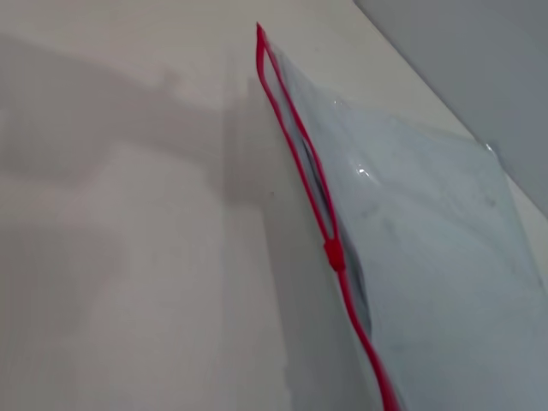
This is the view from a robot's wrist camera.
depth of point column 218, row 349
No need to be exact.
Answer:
About 247 mm
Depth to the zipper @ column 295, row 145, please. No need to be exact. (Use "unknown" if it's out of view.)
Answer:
About 353 mm
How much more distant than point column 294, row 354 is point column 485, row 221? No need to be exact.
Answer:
About 123 mm
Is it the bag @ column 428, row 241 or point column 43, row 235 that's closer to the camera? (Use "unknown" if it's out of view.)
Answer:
Point column 43, row 235
